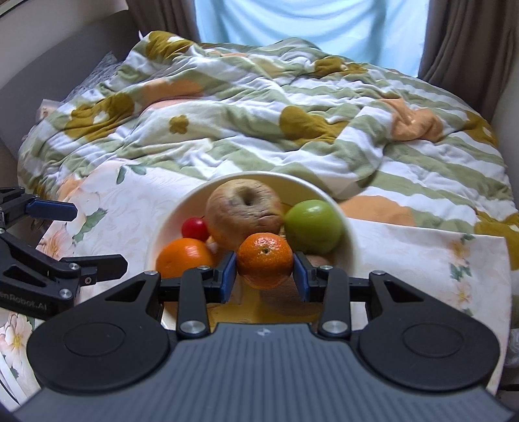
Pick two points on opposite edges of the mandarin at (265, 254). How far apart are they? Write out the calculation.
Physical size ≈ 3.2 cm
Edge pixels: (265, 232), (265, 289)
Size in pixels = 289 − 232 = 57 px
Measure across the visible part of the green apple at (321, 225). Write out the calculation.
Physical size ≈ 5.0 cm
Edge pixels: (285, 231), (342, 223)
Size in pixels = √((342 − 285)² + (231 − 223)²) = 58 px
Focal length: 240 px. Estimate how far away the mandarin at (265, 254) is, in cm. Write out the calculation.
Depth = focal length × physical size ÷ size in pixels = 240 × 3.2 ÷ 57 = 13.5 cm
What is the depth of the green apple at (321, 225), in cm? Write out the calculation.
Depth = focal length × physical size ÷ size in pixels = 240 × 5.0 ÷ 58 = 20.7 cm
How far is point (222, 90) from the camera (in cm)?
75.7
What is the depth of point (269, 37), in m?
1.163
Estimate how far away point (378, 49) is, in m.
0.992
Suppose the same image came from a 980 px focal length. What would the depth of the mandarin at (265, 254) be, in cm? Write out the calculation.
Depth = focal length × physical size ÷ size in pixels = 980 × 3.2 ÷ 57 = 55.0 cm
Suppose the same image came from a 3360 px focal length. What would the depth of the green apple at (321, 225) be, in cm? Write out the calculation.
Depth = focal length × physical size ÷ size in pixels = 3360 × 5.0 ÷ 58 = 289.7 cm
